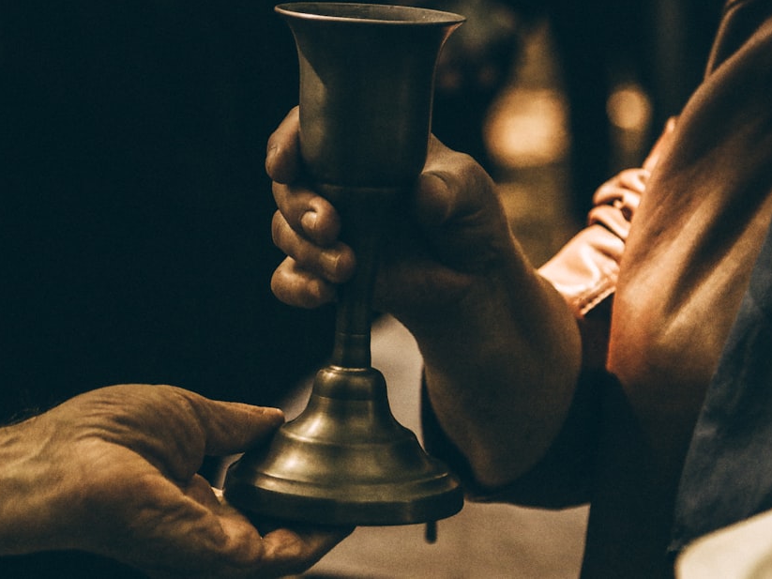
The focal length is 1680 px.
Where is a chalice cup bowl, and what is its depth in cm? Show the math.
Location: (366, 194)
Opposite edges: (340, 525), (373, 7)
Apparent size = √((373 − 340)² + (525 − 7)²) = 519 px
Real size ≈ 22.5 cm
Distance = focal length × real size / apparent size = 1680 × 22.5 / 519 = 72.8 cm
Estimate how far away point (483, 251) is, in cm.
84.3
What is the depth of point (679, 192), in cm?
91.9
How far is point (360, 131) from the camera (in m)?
0.714
